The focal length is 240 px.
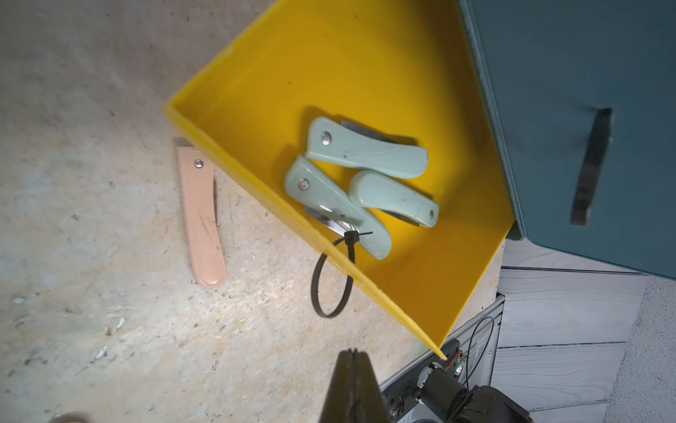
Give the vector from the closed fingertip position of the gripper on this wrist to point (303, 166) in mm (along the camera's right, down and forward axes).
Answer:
(-24, -79, 39)

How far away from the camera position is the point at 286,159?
135 mm

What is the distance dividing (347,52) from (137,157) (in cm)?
14.8

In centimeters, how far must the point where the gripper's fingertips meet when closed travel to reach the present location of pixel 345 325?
21.4

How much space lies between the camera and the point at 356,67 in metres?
0.144

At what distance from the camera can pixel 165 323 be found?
7.16 inches

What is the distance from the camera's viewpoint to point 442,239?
0.206 m

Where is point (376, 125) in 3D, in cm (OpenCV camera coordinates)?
(2.2, -6.1, 16.1)

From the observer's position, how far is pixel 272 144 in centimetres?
13.0

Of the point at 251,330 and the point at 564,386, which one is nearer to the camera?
the point at 251,330

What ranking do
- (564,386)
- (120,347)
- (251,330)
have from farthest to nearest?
1. (564,386)
2. (251,330)
3. (120,347)

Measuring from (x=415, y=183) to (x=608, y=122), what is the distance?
11.6 cm

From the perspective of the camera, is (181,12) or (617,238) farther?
(181,12)

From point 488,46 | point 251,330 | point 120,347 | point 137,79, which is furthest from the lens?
point 251,330

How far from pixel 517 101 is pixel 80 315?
0.269 m

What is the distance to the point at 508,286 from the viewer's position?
0.586 m

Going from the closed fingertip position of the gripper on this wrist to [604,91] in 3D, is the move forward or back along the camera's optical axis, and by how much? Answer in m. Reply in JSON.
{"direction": "back", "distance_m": 0.018}

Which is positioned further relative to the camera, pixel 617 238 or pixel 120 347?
pixel 120 347

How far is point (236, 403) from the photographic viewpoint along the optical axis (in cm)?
23.1

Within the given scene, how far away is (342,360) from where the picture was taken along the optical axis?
0.085m

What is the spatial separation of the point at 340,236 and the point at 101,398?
20.3cm

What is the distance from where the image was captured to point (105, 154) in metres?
0.145

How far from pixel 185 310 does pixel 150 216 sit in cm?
7.4

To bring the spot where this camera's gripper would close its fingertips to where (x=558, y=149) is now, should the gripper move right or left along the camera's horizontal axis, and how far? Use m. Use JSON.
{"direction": "right", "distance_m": 0.092}

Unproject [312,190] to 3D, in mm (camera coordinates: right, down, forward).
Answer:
(-19, -17, 140)

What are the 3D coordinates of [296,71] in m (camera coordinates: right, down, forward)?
(-0.026, -0.076, 0.127)

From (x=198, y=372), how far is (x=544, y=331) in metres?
0.684
